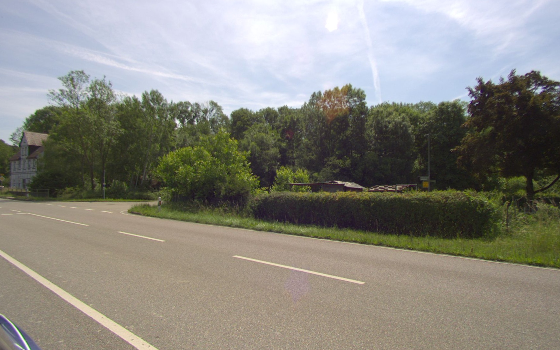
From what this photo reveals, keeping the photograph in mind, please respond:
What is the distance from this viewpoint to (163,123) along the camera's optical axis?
45489mm

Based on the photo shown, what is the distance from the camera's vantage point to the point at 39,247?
315 inches

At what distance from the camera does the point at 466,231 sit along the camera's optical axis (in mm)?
10324

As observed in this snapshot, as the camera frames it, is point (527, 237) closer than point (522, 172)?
Yes

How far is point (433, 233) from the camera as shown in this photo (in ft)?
36.0

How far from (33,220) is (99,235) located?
8192mm

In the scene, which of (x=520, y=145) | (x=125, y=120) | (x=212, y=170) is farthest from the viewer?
(x=125, y=120)

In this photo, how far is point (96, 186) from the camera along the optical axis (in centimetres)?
4890

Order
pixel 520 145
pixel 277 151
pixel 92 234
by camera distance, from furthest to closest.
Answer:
1. pixel 277 151
2. pixel 520 145
3. pixel 92 234

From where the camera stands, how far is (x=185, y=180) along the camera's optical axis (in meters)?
20.4

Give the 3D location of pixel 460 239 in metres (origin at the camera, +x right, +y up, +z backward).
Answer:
(5.14, -1.78, -9.18)

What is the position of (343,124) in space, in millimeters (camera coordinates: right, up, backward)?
(10522, 8222, -53956)

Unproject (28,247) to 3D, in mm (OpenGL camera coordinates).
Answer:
(-6445, -1808, -8194)

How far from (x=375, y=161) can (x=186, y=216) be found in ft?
122

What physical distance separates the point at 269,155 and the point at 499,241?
4735 centimetres

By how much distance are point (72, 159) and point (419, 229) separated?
50.4 metres

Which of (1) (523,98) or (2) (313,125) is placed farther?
(2) (313,125)

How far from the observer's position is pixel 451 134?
50287 mm

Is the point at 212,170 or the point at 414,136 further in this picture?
the point at 414,136

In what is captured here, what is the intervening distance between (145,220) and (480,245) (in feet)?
45.6

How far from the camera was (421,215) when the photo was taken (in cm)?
1115

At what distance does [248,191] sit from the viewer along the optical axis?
18.1 metres

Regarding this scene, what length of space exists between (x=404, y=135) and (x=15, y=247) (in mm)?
49851
